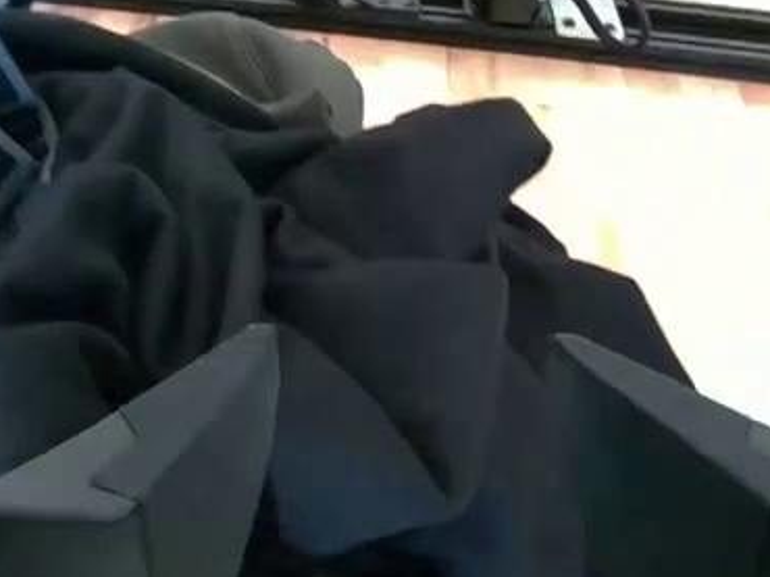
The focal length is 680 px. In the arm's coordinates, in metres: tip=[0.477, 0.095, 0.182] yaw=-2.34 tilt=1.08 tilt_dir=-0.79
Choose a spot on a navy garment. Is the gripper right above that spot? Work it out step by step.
Navy garment: pixel (352, 234)
Going straight down, the gripper lands at: (383, 496)
Offset right in the image ≈ -0.006 m
Offset up in the image ≈ 0.084 m
Image right, in the arm's axes = (cos(yaw), sin(yaw)) = (cos(-2.34), sin(-2.34)) = (-0.696, -0.718)
Image up, in the arm's axes = (-sin(yaw), cos(yaw)) = (0.718, -0.696)
Move = offset right × image right + offset up × image up = -0.006 × (-0.696, -0.718) + 0.084 × (0.718, -0.696) = (0.064, -0.054) m
Target = tip + move = (0.477, 0.095) + (0.064, -0.054) = (0.541, 0.041) m
Distance to move = √(0.064² + (-0.054)²) = 0.084 m
Lined up (within 0.02 m)? 0.084 ≥ 0.02, so no
